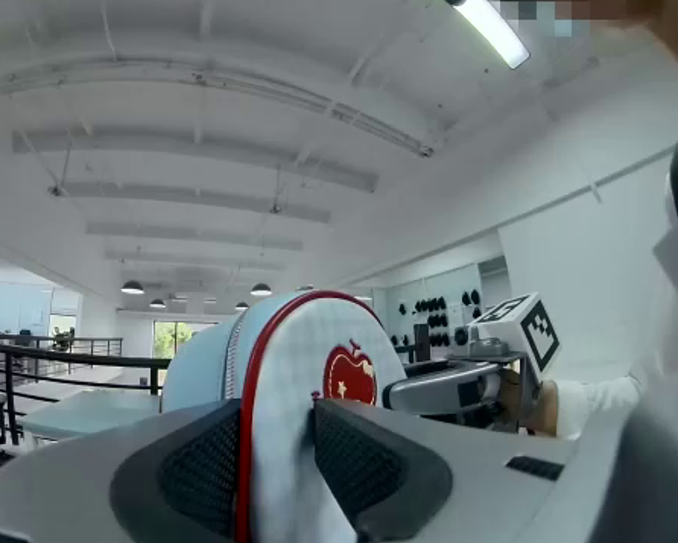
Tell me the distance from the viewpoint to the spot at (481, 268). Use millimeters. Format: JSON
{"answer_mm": 4710}
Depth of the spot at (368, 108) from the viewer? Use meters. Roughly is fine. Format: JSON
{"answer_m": 2.34}
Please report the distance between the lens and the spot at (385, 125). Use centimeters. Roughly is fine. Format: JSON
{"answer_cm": 259}
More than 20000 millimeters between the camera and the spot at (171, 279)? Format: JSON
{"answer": false}
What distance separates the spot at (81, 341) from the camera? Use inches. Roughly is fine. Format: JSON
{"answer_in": 145}
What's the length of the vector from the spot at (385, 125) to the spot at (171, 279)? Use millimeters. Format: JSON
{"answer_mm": 7722}
